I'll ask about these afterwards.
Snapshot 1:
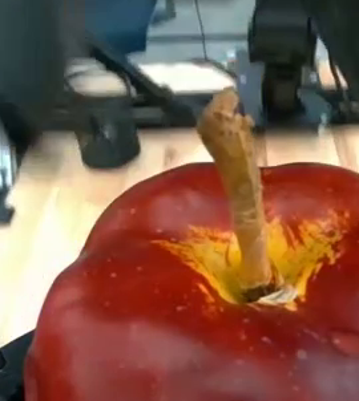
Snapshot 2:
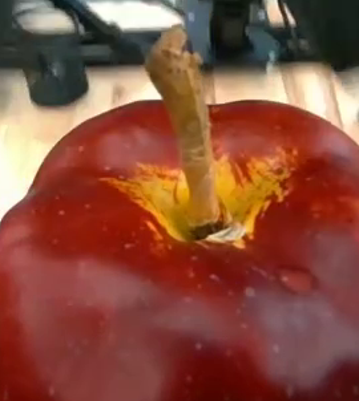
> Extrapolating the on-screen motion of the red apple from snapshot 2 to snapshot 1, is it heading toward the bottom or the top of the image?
The bottom
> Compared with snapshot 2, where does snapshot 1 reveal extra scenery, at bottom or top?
Top
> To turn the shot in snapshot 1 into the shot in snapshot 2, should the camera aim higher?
No
